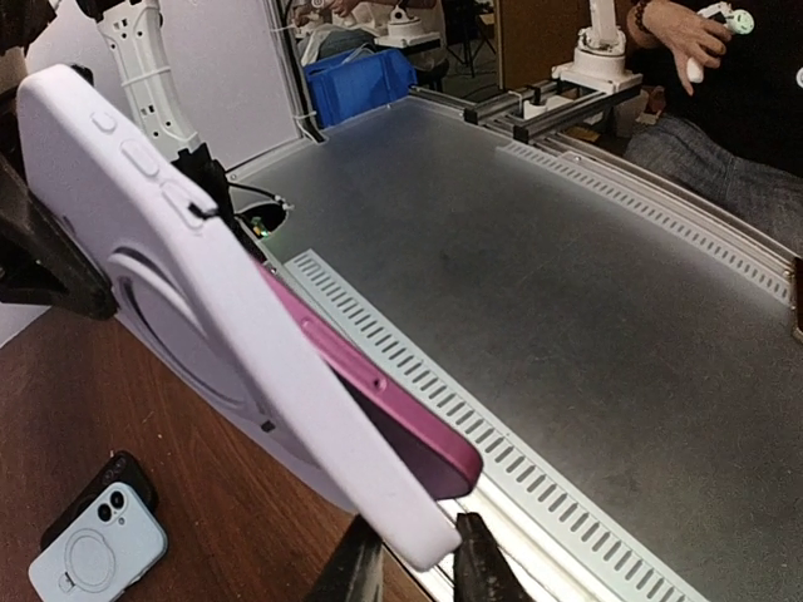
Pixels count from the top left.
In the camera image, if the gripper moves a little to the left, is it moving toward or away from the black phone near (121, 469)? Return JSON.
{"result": "toward"}

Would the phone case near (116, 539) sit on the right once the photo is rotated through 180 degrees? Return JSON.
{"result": "yes"}

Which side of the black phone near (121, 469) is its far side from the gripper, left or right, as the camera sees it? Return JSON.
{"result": "left"}

